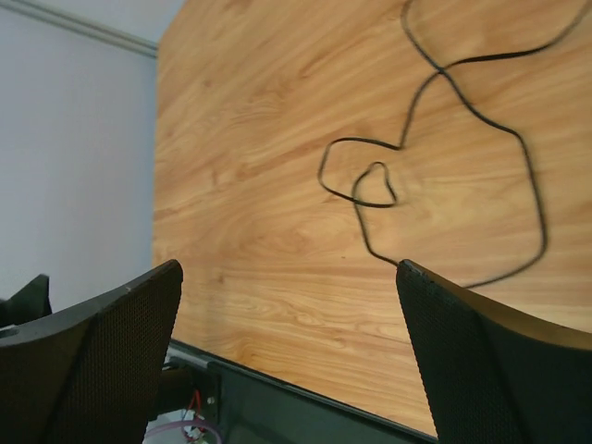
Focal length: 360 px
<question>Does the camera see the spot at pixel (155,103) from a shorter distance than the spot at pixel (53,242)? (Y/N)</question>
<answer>N.</answer>
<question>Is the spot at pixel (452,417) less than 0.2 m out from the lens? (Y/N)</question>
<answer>Y.</answer>
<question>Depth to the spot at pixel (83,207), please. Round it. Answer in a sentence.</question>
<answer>The camera's distance to the spot at pixel (83,207) comes out to 0.79 m.</answer>
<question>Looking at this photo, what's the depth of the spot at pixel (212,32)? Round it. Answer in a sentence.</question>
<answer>The spot at pixel (212,32) sits 0.64 m from the camera.</answer>
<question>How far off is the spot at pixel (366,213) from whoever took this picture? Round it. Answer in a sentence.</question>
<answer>The spot at pixel (366,213) lies at roughly 0.33 m from the camera.</answer>
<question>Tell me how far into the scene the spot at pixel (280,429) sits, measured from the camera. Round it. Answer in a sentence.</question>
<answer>From the look of it, the spot at pixel (280,429) is 0.41 m from the camera.</answer>
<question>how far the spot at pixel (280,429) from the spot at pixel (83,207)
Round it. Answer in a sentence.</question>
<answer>Between the spot at pixel (280,429) and the spot at pixel (83,207), the distance is 0.65 m.</answer>
